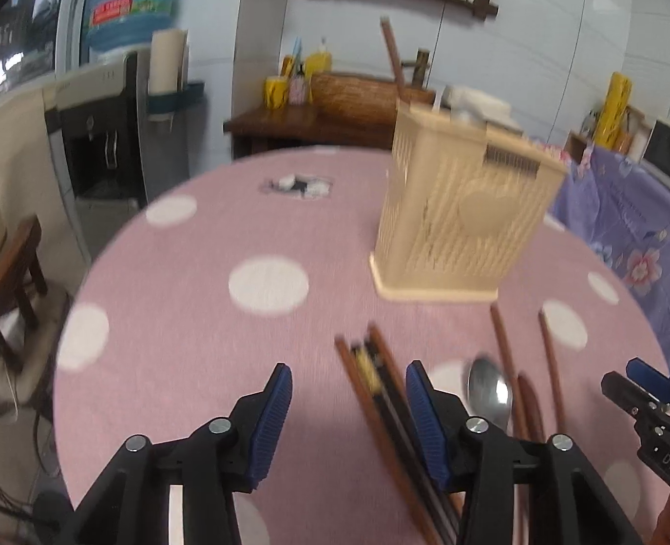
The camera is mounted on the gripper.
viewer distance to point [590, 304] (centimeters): 29.4
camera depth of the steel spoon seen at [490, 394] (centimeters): 17.4
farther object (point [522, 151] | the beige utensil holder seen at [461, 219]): beige utensil holder seen at [461, 219]
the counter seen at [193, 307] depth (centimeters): 22.6
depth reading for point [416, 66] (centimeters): 84.8
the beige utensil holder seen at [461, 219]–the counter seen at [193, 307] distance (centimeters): 22.2
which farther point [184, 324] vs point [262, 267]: point [262, 267]
